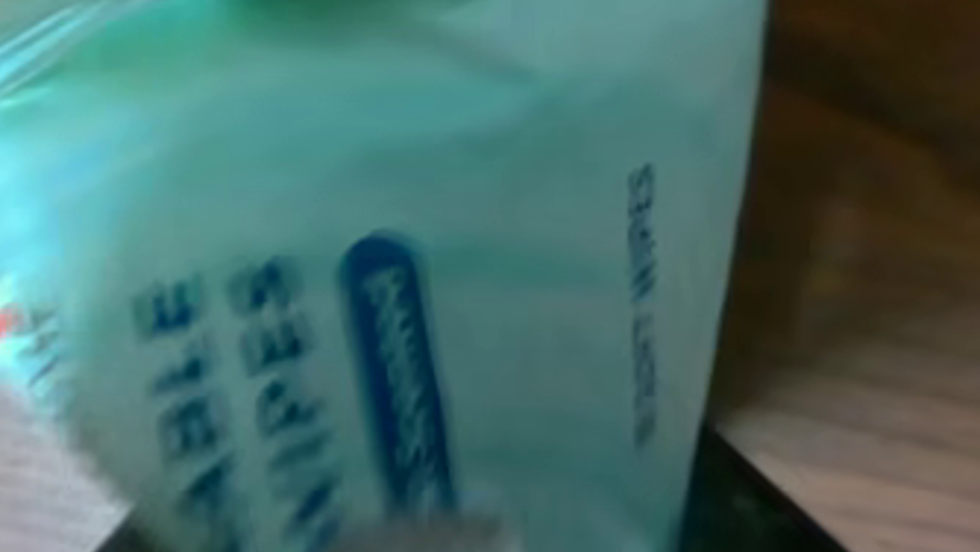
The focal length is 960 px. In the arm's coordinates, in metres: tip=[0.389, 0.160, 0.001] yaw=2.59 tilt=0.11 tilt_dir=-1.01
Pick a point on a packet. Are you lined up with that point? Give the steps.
Packet: pixel (294, 189)
Spot straight below the gripper: (434, 447)
Offset right in the picture: about -0.006 m
Offset up in the picture: about 0.044 m
Picture right, in the arm's axes = (cos(yaw), sin(yaw)) = (cos(2.59), sin(2.59)) = (-0.852, 0.524)
Picture up, in the arm's axes = (-sin(yaw), cos(yaw)) = (-0.524, -0.852)
Move = offset right * picture right + offset up * picture up = -0.006 * (-0.852, 0.524) + 0.044 * (-0.524, -0.852) = (-0.018, -0.041) m
Target = tip + move = (0.389, 0.160) + (-0.018, -0.041) = (0.371, 0.119) m
Distance to move = sqrt((-0.018)^2 + (-0.041)^2) = 0.045 m
Lined up (within 0.02 m)? 0.045 >= 0.02, so no
